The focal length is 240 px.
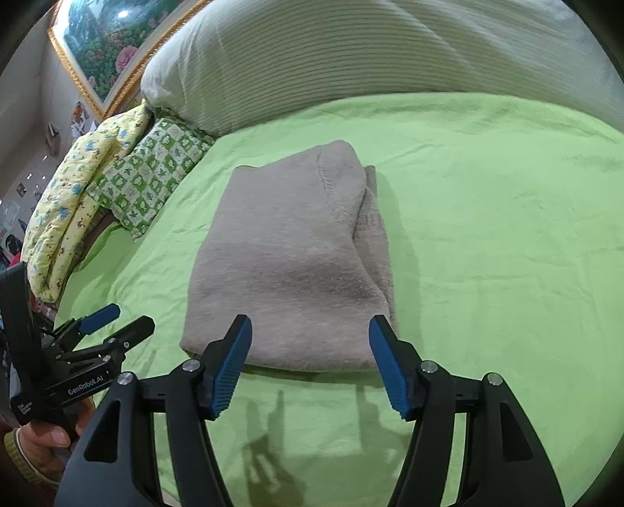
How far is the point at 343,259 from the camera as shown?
0.185m

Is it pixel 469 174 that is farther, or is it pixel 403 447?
pixel 469 174

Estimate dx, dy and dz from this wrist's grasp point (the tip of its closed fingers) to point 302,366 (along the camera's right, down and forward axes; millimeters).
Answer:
(-8, 45, 45)

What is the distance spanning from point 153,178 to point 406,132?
56.5cm

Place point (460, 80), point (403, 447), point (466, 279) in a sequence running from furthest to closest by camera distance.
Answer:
point (460, 80) → point (466, 279) → point (403, 447)

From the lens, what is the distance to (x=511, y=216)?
7.73 inches

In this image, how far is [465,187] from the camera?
237mm

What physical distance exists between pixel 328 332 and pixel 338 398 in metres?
0.062

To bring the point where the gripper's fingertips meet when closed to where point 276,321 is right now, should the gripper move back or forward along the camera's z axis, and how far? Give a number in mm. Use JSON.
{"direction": "forward", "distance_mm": 68}

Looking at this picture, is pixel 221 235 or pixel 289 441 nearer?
pixel 289 441

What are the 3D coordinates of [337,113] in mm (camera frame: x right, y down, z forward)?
(48, -270, 380)

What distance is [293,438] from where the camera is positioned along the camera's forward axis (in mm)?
167

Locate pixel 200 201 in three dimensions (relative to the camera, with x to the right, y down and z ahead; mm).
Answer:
(-219, -118, 430)

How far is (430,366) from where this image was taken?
7.5 cm

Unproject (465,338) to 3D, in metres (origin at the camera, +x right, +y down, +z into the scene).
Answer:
(0.134, 0.067, 0.169)

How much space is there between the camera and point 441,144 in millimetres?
277

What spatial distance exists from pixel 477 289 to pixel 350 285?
0.125 meters

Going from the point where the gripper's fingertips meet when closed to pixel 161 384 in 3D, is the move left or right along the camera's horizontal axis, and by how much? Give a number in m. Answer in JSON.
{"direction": "left", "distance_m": 0.056}

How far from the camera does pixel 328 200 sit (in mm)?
224

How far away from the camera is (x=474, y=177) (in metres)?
0.237

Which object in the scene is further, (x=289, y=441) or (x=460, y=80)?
(x=460, y=80)

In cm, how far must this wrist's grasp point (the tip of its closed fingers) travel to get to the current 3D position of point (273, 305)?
8.3

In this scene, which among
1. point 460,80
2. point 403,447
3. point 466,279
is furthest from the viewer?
point 460,80

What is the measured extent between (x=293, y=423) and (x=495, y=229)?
0.904ft

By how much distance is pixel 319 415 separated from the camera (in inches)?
6.85

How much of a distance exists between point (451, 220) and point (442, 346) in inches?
5.31

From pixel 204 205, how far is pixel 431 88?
474 millimetres
